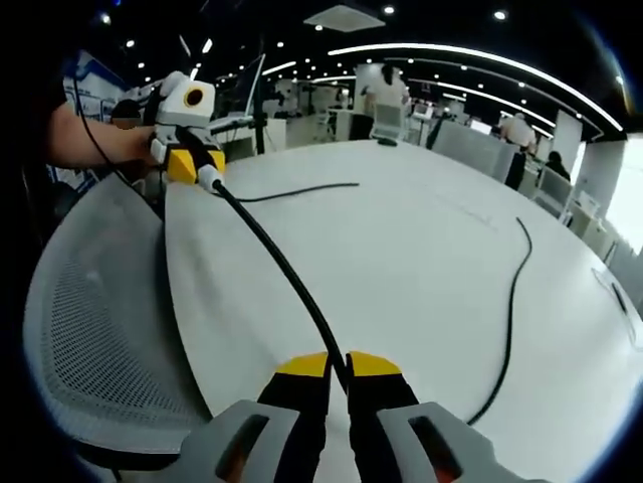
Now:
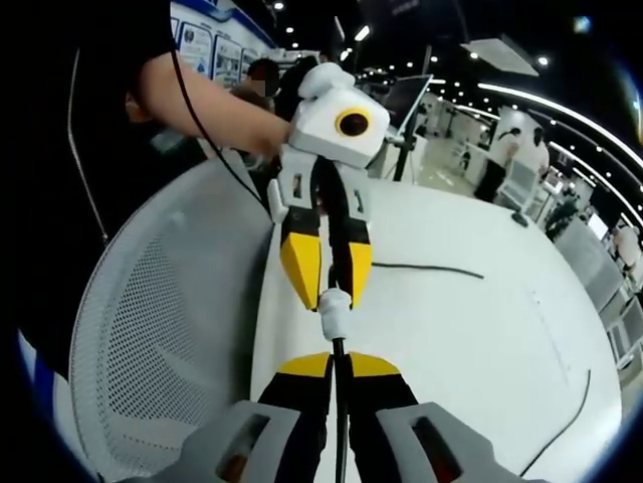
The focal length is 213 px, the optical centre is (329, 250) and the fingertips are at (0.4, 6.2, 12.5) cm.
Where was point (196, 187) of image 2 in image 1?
[97, 199]
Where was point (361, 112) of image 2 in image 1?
[197, 87]
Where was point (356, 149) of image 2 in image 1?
[199, 114]
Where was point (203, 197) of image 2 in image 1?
[103, 208]
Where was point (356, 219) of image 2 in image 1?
[208, 144]
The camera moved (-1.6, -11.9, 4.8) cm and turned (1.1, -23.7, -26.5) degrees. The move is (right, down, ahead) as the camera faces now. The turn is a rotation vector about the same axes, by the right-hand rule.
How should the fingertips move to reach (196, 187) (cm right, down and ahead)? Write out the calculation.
In image 1: (97, 199)
Lens distortion: too large to triangulate
Depth ≈ 24.1 cm
Right of the camera ≈ -18.2 cm
Down from the camera ≈ -8.5 cm
Offset = (right, down, depth) − fingertips = (-18.2, -8.5, 24.1) − (0.4, 6.2, 12.5) = (-18.6, -14.7, 11.6) cm
Is that point where the fingertips would close? no
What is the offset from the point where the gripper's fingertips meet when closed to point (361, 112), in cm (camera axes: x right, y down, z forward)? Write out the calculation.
In image 1: (197, 87)
Lens distortion: too large to triangulate
Depth ≈ 14.1 cm
Right of the camera ≈ 2.5 cm
Down from the camera ≈ -10.8 cm
Offset = (right, down, depth) − fingertips = (2.5, -10.8, 14.1) − (0.4, 6.2, 12.5) = (2.1, -17.0, 1.6) cm
Is that point where the fingertips would close? no
